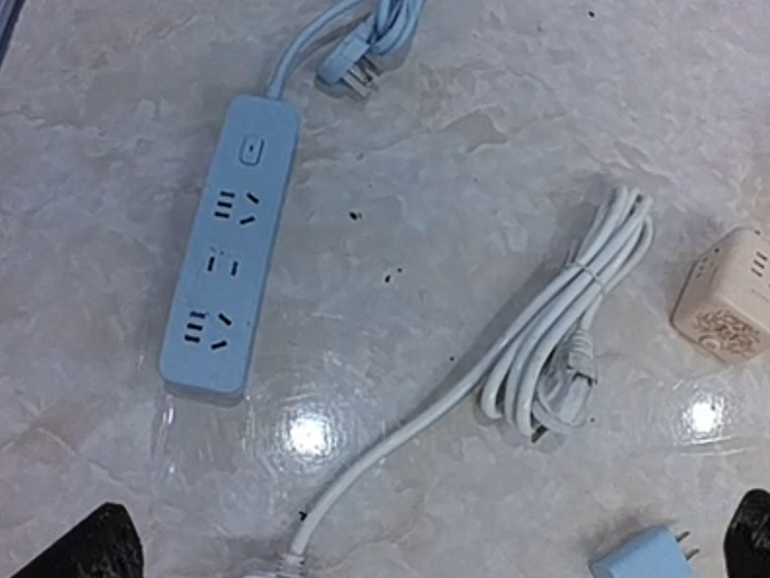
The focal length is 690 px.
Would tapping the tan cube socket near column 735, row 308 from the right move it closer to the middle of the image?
Yes.
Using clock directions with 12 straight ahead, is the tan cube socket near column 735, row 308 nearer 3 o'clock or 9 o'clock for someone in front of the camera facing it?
9 o'clock.
